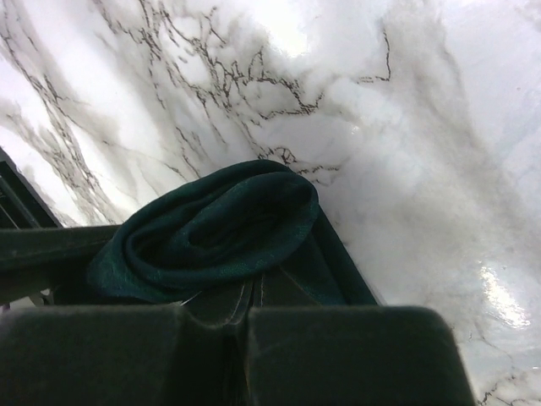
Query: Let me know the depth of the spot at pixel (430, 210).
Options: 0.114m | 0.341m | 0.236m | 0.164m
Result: 0.114m
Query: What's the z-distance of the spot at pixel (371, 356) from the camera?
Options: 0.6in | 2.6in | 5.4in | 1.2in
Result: 1.2in
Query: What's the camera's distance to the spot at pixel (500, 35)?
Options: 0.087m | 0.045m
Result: 0.087m
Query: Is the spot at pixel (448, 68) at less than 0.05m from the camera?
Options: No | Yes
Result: No
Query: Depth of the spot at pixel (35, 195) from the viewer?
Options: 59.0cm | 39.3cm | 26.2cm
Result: 26.2cm
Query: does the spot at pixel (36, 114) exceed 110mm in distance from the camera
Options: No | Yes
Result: Yes
